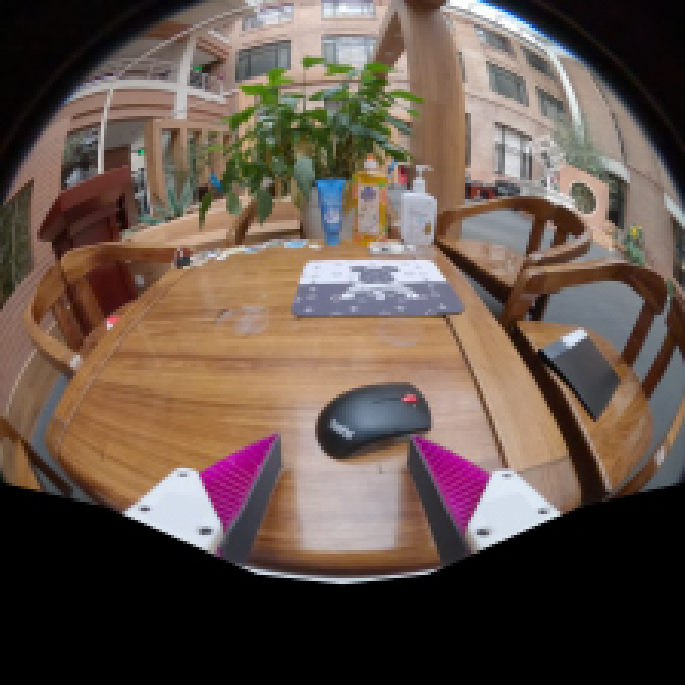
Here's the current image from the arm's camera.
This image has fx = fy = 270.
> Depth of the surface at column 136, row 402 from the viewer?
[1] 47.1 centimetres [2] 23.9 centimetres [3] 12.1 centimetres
[2]
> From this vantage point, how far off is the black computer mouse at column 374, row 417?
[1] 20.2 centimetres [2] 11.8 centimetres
[1]
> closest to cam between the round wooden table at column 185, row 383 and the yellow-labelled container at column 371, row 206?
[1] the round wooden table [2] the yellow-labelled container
[1]
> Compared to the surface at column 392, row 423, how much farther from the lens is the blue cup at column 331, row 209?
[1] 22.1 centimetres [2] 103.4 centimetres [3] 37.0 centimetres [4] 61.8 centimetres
[3]
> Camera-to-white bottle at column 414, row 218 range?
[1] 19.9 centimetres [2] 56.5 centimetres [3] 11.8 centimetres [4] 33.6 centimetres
[2]
